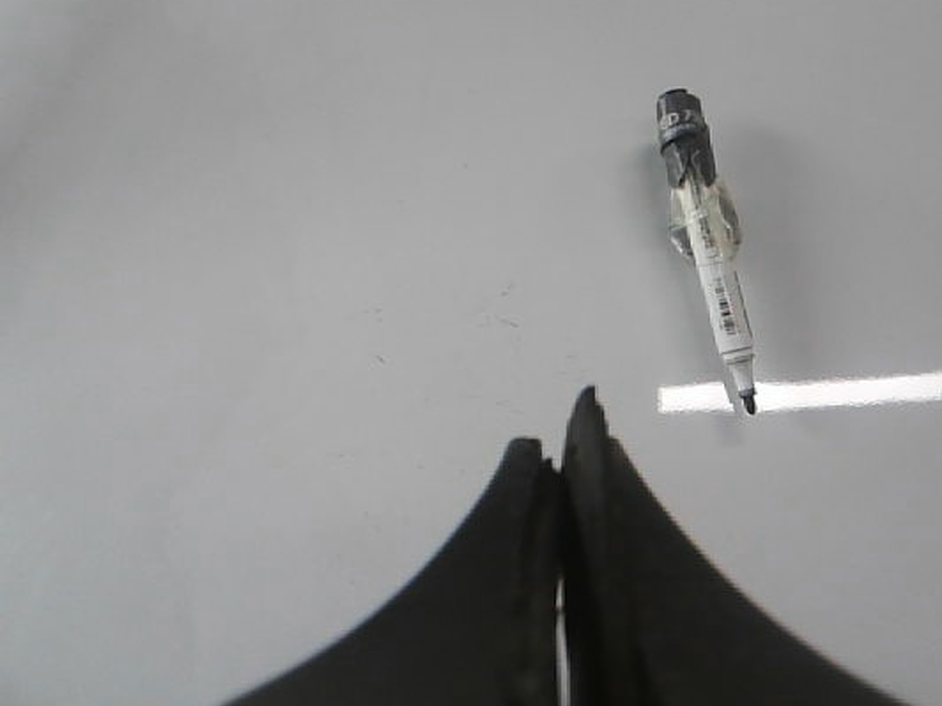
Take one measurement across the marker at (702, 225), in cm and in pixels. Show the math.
Real span ≈ 13.5 cm
Edges: (665, 93), (755, 408)
Apparent span = √((755 - 665)² + (408 - 93)²) = 328 px
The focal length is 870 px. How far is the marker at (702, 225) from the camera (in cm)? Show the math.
Depth = focal length × real span / apparent span = 870 × 13.5 / 328 = 35.8 cm
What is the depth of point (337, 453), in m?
0.37
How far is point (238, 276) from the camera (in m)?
0.39
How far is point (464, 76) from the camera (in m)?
0.40
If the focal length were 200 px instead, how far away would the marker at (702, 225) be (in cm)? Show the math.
Depth = focal length × real span / apparent span = 200 × 13.5 / 328 = 8.2 cm
